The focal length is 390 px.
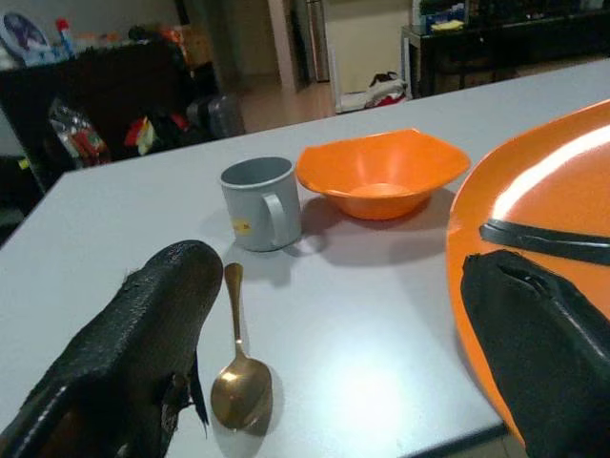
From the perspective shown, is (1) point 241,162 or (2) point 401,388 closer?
(2) point 401,388

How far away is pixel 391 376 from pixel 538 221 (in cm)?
14.0

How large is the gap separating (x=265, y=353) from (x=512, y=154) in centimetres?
23.2

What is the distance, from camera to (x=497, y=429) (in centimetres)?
22.4

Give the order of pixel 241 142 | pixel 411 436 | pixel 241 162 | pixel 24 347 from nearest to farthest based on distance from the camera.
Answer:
pixel 411 436, pixel 24 347, pixel 241 162, pixel 241 142

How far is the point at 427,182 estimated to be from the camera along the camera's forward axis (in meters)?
0.448

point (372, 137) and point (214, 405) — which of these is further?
point (372, 137)

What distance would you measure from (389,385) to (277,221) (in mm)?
174

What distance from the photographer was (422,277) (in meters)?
0.345

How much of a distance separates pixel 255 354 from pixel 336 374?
0.213 feet

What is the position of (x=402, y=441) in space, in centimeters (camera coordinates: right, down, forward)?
(5.7, 12.2, 22.5)

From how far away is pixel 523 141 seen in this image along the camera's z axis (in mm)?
272

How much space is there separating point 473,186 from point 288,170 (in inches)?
7.84

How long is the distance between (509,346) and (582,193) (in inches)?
8.74

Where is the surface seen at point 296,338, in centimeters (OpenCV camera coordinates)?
(-0.6, 8.3, 30.5)

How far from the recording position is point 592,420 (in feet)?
0.196

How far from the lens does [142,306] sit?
67 millimetres

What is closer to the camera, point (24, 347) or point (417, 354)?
point (417, 354)

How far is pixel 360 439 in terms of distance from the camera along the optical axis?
231 millimetres

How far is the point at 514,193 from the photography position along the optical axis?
0.272 meters

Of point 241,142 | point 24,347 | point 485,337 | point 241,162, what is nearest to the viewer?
point 485,337

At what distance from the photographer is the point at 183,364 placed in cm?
7.7

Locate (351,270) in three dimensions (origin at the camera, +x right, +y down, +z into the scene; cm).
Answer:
(4.4, 3.7, 36.8)
